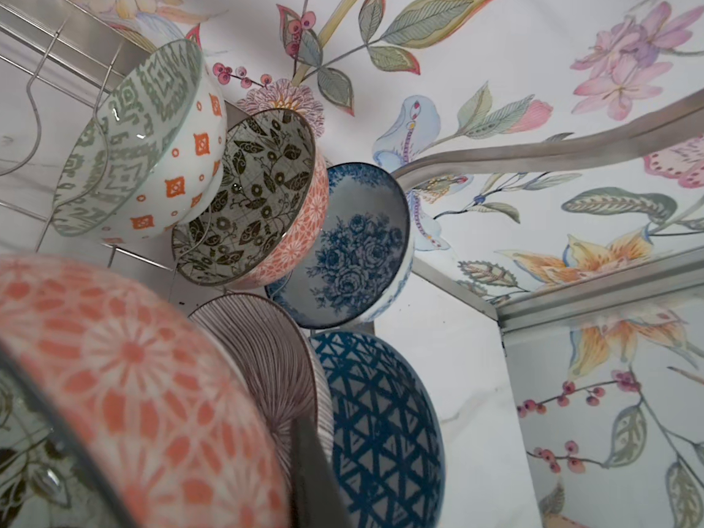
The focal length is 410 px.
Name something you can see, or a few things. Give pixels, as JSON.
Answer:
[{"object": "coral bowl", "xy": [133, 398]}]

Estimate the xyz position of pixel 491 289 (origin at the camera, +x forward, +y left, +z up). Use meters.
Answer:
(0.669, -0.192, -0.028)

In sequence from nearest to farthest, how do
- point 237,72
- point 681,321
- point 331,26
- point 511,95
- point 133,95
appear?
1. point 133,95
2. point 331,26
3. point 237,72
4. point 511,95
5. point 681,321

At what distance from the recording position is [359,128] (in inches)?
16.18

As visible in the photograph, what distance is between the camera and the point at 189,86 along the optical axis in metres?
0.223

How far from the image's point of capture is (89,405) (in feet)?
0.171

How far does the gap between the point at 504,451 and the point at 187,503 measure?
0.530m

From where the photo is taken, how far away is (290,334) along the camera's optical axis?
0.191 m

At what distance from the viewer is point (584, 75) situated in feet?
1.239

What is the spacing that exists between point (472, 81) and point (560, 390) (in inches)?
17.01

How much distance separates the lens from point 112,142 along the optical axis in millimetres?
232

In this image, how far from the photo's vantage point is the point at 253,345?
0.217 m

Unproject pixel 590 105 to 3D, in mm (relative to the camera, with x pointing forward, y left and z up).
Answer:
(404, -204, 135)

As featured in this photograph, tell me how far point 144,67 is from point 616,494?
64.2 centimetres

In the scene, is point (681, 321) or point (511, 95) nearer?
point (511, 95)

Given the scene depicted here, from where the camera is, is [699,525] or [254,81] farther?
[699,525]

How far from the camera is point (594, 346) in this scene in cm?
63.3

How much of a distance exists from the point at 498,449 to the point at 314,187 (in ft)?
1.361
